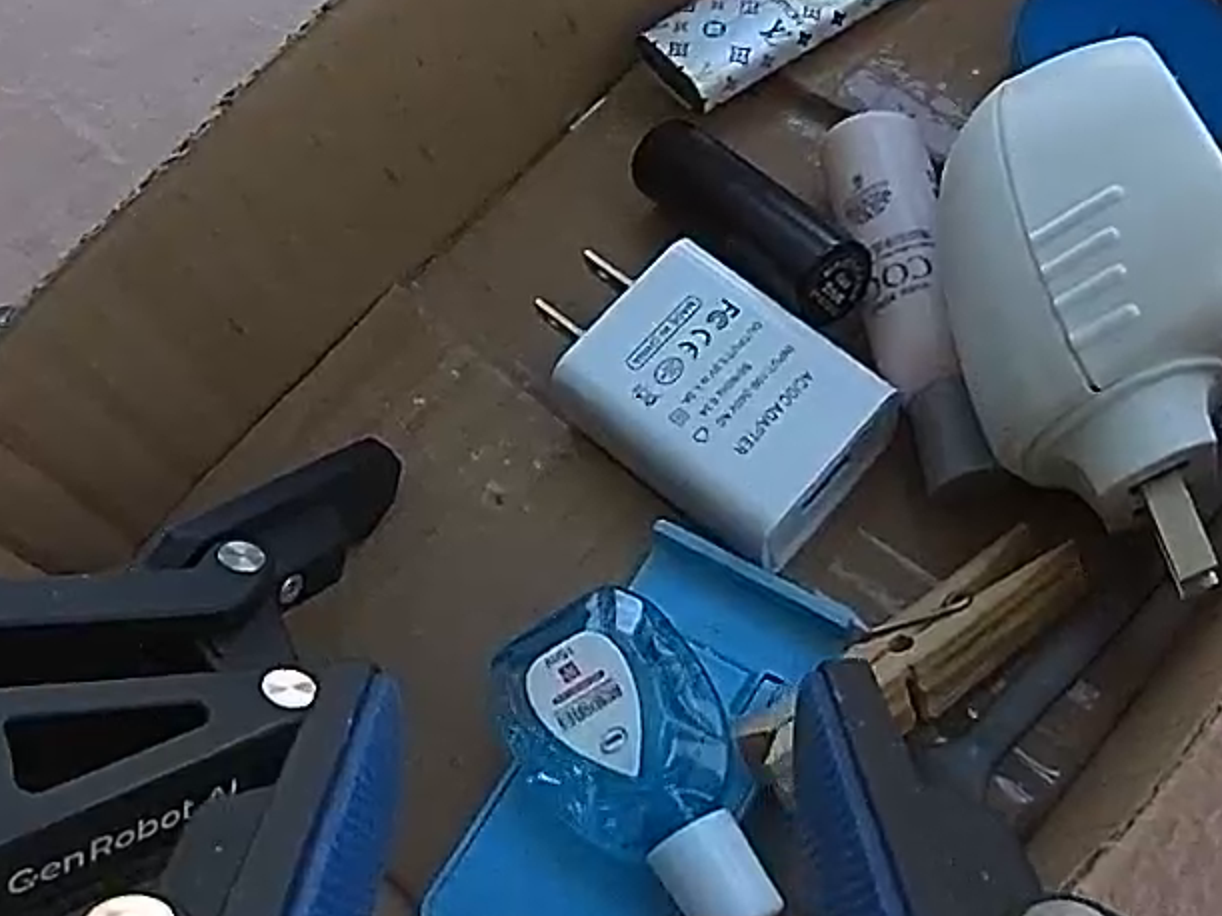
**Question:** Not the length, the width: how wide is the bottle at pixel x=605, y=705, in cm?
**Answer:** 3 cm

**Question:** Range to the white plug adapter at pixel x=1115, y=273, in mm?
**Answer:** 156 mm

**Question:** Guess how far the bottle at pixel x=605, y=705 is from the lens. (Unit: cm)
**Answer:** 17 cm

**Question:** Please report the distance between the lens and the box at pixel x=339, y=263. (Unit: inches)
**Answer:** 9 in

